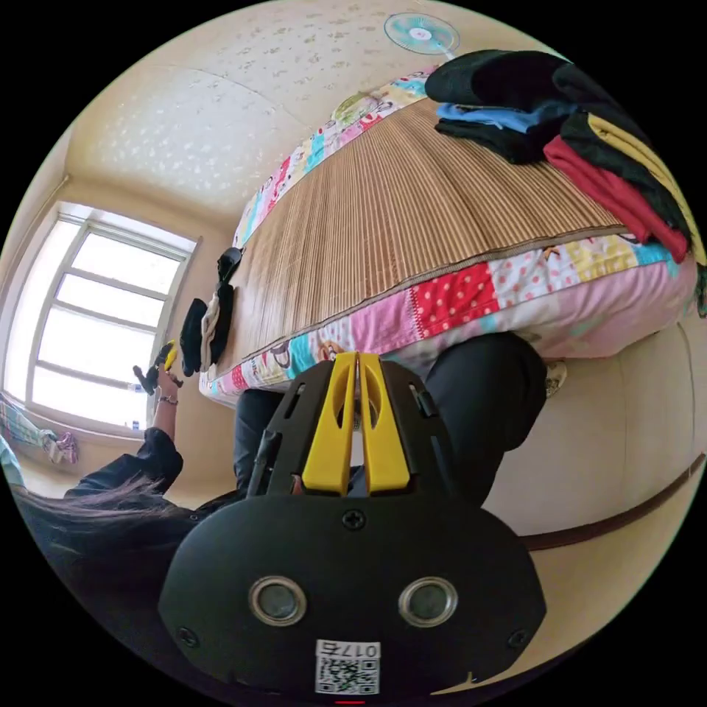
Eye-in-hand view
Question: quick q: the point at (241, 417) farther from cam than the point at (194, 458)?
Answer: No.

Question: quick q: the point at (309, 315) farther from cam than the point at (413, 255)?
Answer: Yes.

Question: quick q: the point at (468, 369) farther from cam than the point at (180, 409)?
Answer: No.

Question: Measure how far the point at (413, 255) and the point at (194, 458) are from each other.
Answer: 80.4 in.

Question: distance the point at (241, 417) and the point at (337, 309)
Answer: 18.5 in.

